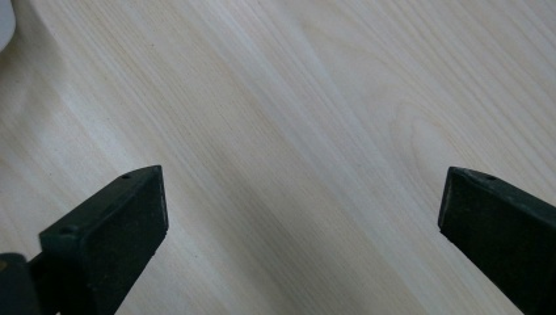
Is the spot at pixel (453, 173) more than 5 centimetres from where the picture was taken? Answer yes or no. yes
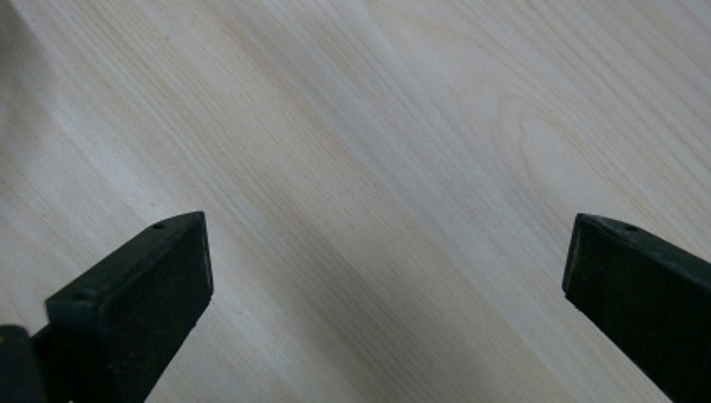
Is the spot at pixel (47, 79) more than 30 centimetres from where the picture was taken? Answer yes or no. no
